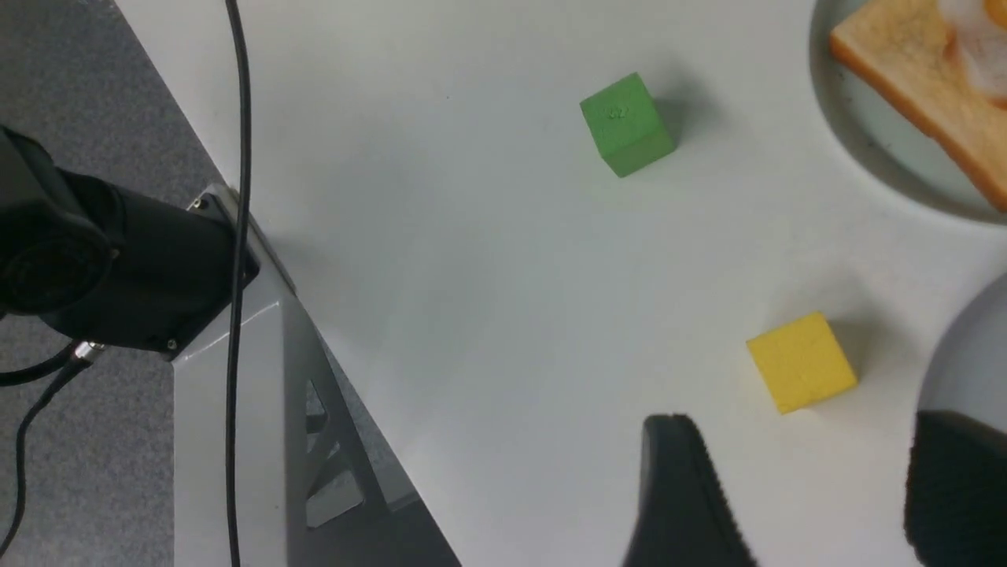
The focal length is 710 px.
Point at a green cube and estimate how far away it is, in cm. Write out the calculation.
Position in the image: (634, 142)
Edge pixels: (606, 88), (646, 165)
Size in pixels = sqrt((646 - 606)^2 + (165 - 88)^2) = 87 px
Real size: about 4.6 cm
Depth = focal length * real size / size in pixels = 710 * 4.6 / 87 = 37.5 cm
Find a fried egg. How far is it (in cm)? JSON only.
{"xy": [977, 61], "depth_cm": 31.7}
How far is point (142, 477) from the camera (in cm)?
152.8
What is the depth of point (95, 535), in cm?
155.5
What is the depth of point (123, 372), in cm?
161.0
